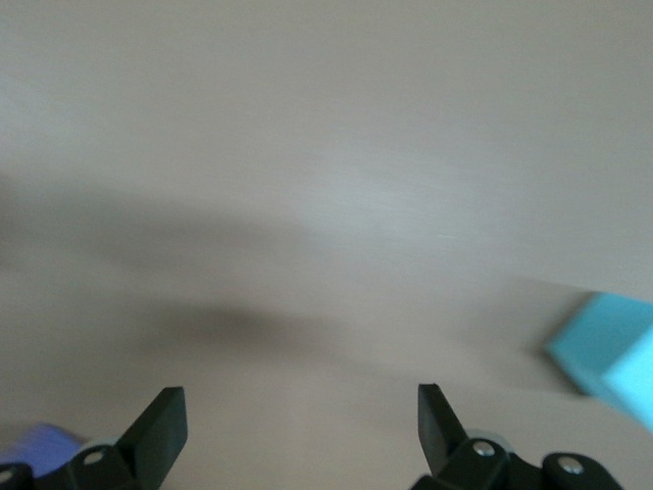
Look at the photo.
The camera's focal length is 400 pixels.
How far does the light blue block at [604, 347] sit to either side of the jaws?
[A] 19.4 cm left [B] 19.4 cm right
B
Given the gripper's current pointing direction, how far ahead of the fingertips is the light blue block at [604, 347]?
[A] 6.0 cm [B] 9.2 cm
B
